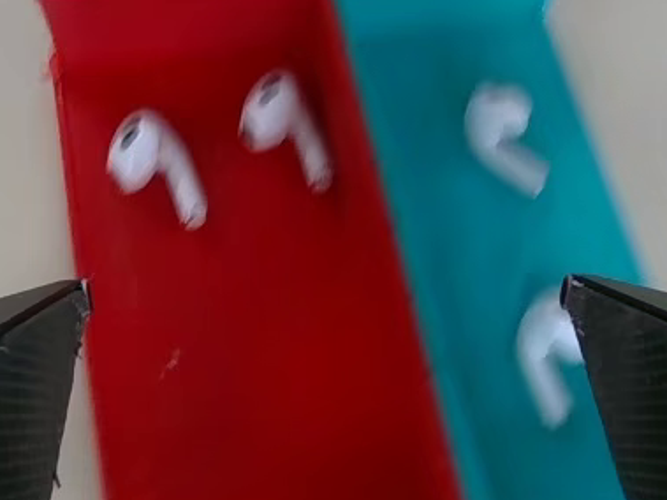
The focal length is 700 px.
How far is the spot at 416,279 from where the picture was taken? Answer in cm. No need to be exact.
=> 19 cm
How far is the spot at 498,57 from where the picture was taken? Answer in cm. No need to be exact.
=> 22 cm
How far is the spot at 90,134 from where the picture was taken? Answer in cm. No need to be exact.
=> 20 cm
How far is the spot at 64,30 from where the picture was taken? Answer in cm. No need to be exact.
=> 19 cm
How far is the spot at 611,331 from where the picture was taken? Answer in cm. No need to be exact.
=> 9 cm
How far is the spot at 486,122 from where the picture was taken? Answer in cm. No need to be exact.
=> 20 cm
At what distance from the camera does the spot at 620,307 appear? Answer in cm. No need to be exact.
=> 9 cm
I need the actual distance from the spot at 620,307 to the spot at 486,122, not the on-screen one. Answer in cm. No need to be exact.
=> 12 cm
